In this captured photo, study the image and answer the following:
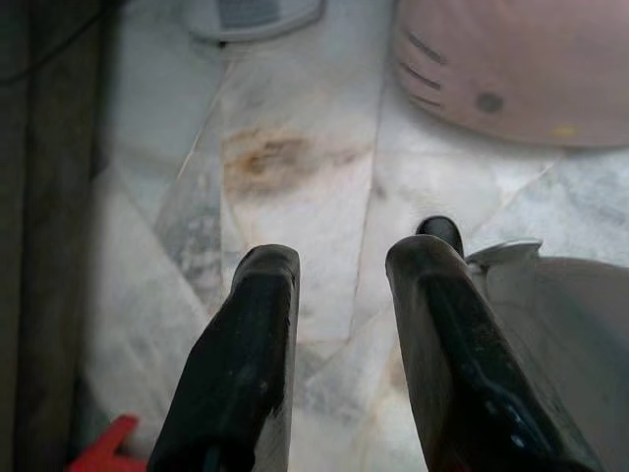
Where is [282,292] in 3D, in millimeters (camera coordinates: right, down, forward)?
(-7, 10, 72)

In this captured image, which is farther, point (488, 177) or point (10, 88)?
point (488, 177)

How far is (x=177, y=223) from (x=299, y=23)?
378 mm

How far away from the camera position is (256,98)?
64.6cm

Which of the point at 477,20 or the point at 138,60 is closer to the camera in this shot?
the point at 477,20

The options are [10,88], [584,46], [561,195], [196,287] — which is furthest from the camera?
[196,287]

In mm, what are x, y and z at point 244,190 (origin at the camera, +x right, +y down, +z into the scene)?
(-123, -73, 655)

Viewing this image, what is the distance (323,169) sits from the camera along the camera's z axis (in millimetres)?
635

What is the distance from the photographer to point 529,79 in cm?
41.5

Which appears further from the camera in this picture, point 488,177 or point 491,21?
point 488,177

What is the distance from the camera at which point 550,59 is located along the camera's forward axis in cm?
38.5

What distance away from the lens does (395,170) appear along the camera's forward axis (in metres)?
0.62

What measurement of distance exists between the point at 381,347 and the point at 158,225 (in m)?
0.42

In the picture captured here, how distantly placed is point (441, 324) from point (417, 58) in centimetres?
48.1

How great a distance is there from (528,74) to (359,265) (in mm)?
344

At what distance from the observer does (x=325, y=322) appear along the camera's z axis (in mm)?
643

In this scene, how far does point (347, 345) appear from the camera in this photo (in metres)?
0.64

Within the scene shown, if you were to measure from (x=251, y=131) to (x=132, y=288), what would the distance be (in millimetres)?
342

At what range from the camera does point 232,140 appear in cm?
65.5

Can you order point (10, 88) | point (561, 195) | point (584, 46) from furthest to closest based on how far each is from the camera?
point (561, 195), point (10, 88), point (584, 46)

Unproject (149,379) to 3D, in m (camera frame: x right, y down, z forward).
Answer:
(-0.301, 0.255, 0.707)

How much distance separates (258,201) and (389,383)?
35.6 centimetres

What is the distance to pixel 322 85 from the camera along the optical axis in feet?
2.06
